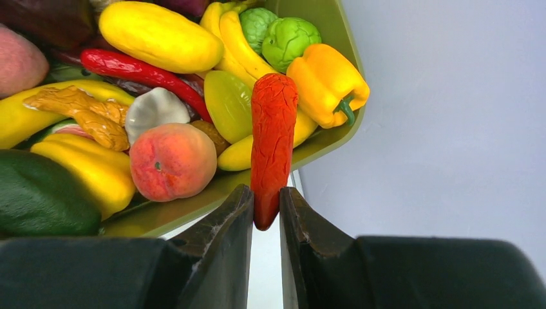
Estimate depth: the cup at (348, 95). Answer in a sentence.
I can't tell, because I don't see any cup.
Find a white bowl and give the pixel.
I can't find the white bowl in this picture.
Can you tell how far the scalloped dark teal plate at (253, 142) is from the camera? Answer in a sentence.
There isn't a scalloped dark teal plate in this view.
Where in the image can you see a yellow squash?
(154, 35)
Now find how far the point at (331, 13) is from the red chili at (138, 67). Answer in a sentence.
The estimated distance from the point at (331, 13) to the red chili at (138, 67) is 222mm.
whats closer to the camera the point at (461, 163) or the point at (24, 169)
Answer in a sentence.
From the camera's viewpoint, the closer of the point at (461, 163) and the point at (24, 169) is the point at (24, 169).
